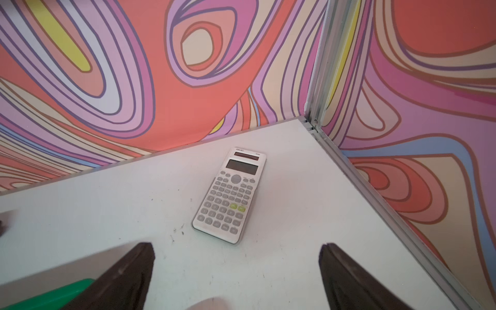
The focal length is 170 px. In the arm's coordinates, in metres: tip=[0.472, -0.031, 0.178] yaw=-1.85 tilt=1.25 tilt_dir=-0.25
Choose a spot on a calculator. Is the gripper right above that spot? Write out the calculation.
Calculator: at (231, 196)
Where the gripper would land: (251, 302)
Offset right in the picture ≈ -0.031 m
Offset up in the picture ≈ 0.131 m
Picture right, in the arm's axes = (cos(yaw), sin(yaw)) = (cos(-1.85), sin(-1.85)) = (-0.276, -0.961)
Picture up, in the arm's axes = (-sin(yaw), cos(yaw)) = (0.961, -0.276)
Move = offset right · picture right + offset up · picture up = -0.031 · (-0.276, -0.961) + 0.131 · (0.961, -0.276) = (0.134, -0.006) m
Target = tip + move = (0.472, -0.031) + (0.134, -0.006) = (0.606, -0.037) m
Length of the move = √(0.134² + (-0.006)²) = 0.134 m
Lined up (within 0.02 m)? 0.134 ≥ 0.02, so no
